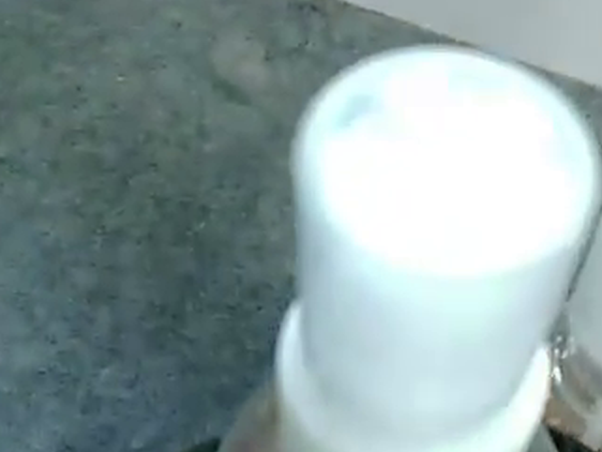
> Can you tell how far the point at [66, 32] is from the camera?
~0.309 m
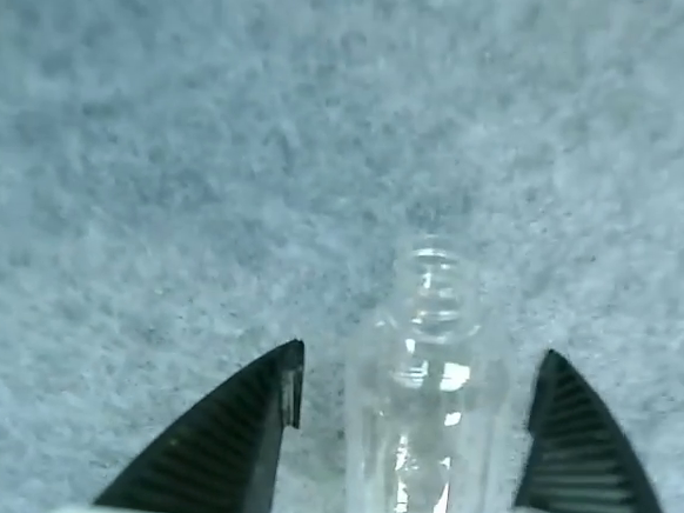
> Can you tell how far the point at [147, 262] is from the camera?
~0.142 m
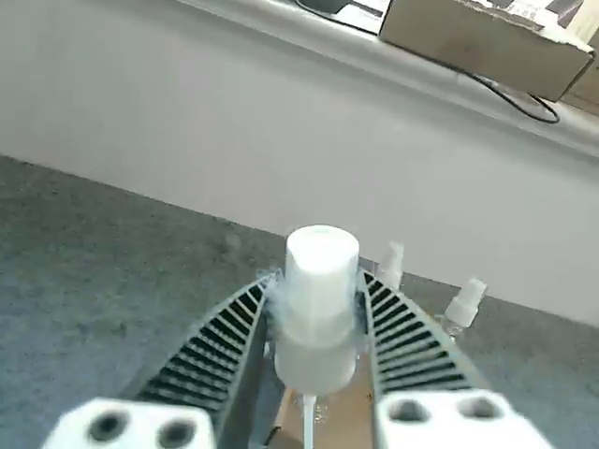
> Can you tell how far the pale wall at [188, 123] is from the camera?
~0.466 m
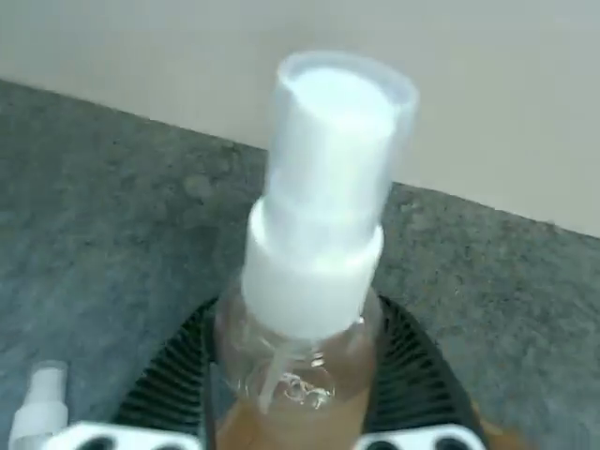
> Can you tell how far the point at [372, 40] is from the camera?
~0.280 m
